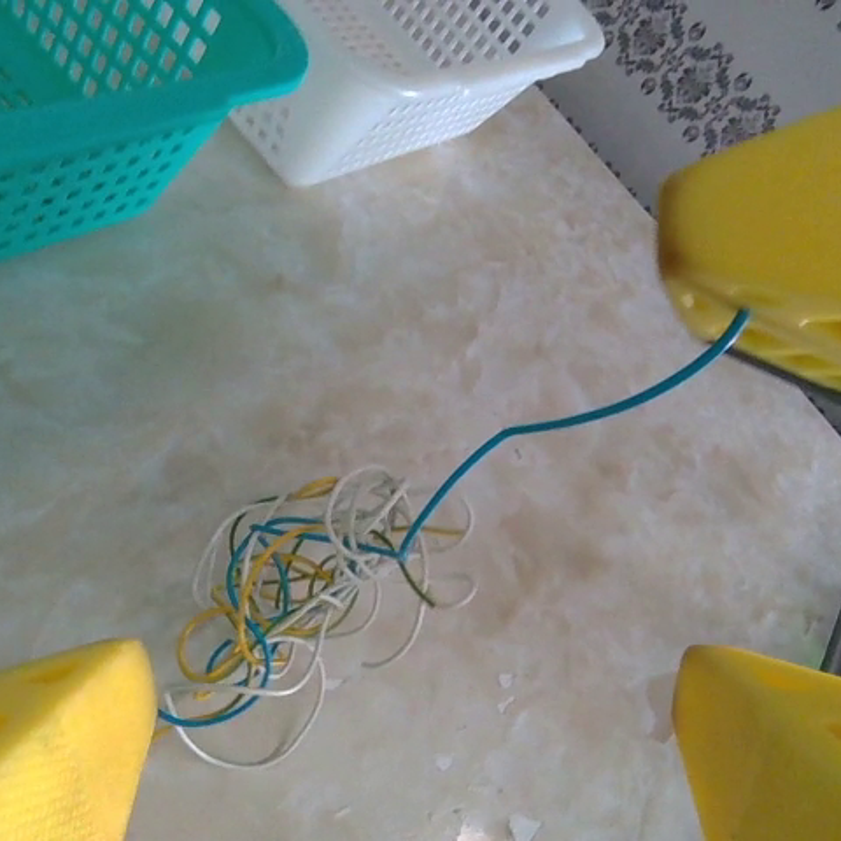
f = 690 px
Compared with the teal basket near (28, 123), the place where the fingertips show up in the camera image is lower.
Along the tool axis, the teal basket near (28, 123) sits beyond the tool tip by 13 cm.
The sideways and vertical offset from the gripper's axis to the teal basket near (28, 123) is 11 cm to the left and 6 cm up.
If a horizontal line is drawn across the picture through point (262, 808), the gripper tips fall above it.
